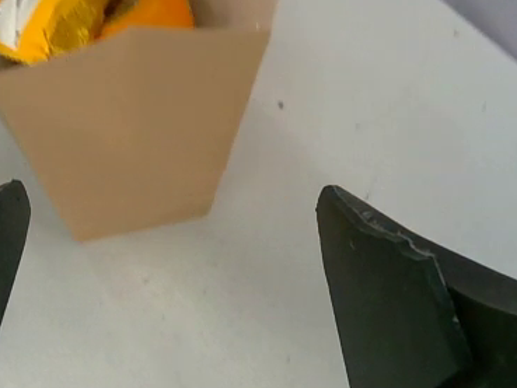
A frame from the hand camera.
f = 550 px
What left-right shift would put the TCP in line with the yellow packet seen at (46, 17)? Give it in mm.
left by 72 millimetres
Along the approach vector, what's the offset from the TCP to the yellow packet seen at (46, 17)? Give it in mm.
147 millimetres
